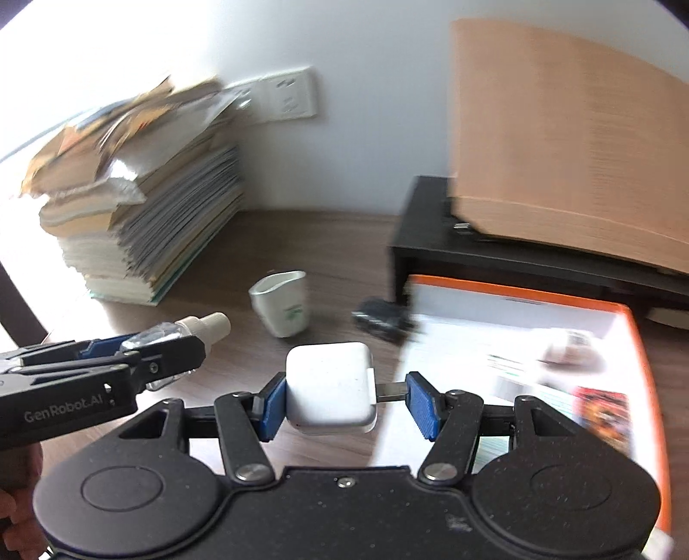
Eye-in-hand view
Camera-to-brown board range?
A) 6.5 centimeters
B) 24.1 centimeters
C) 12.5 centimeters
B
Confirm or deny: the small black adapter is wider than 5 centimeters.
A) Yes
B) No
B
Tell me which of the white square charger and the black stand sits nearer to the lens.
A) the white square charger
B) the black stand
A
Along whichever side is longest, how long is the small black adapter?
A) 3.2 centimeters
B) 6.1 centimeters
B
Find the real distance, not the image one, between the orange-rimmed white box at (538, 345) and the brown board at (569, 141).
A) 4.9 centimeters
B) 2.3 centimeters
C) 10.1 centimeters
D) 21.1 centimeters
D
